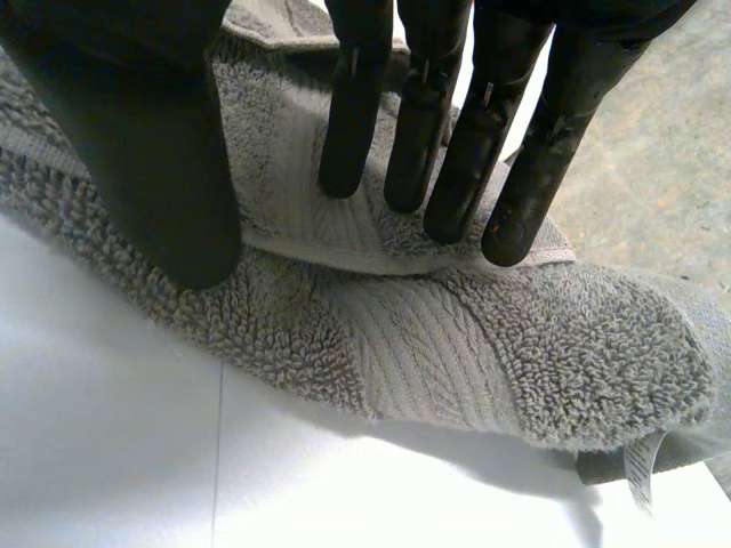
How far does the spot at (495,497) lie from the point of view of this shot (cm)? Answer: roughly 14.7 centimetres
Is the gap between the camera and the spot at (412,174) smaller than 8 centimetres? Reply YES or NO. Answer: NO
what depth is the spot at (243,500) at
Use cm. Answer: roughly 8.9 centimetres
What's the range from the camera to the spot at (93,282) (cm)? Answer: roughly 9.4 centimetres
